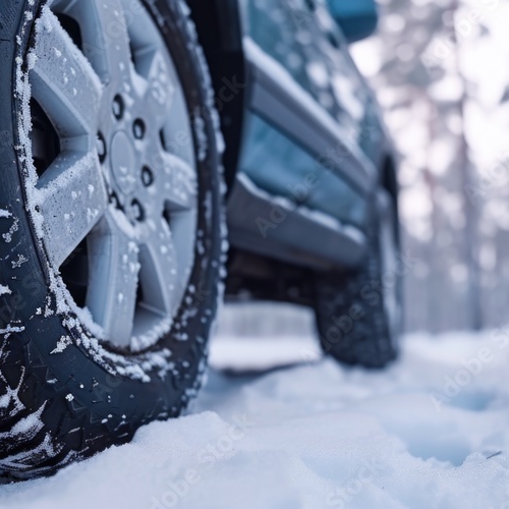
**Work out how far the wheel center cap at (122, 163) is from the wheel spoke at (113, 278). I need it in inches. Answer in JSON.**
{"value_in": 6}

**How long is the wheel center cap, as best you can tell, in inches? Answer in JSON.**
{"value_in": 3}

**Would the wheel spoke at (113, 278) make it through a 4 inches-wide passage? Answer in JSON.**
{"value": true}

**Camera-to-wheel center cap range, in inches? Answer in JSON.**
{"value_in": 43}

